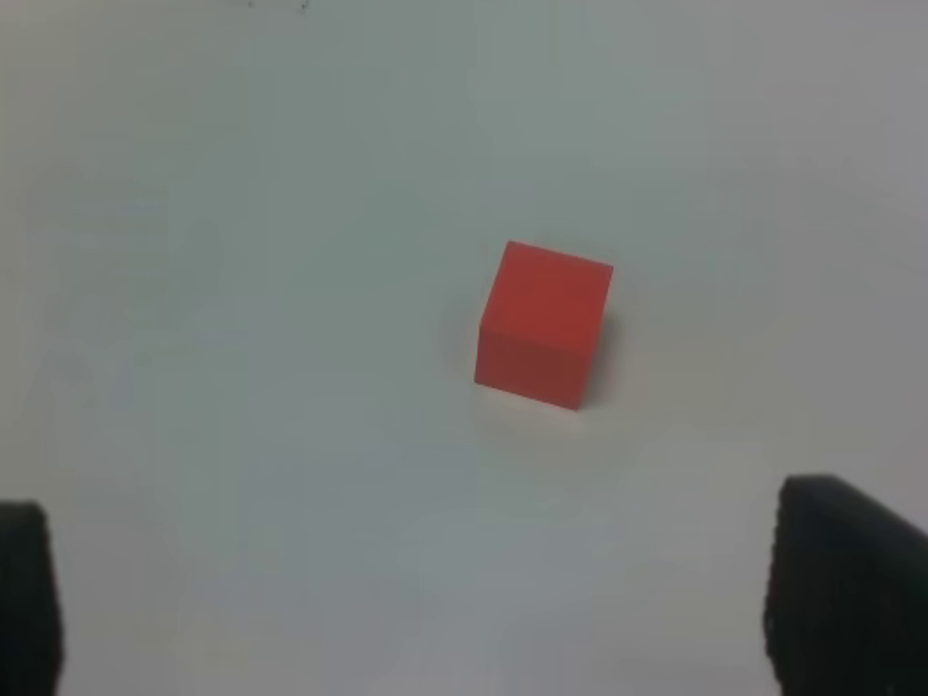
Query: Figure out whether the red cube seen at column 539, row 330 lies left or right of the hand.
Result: right
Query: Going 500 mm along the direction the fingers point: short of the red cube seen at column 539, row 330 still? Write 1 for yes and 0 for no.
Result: 0
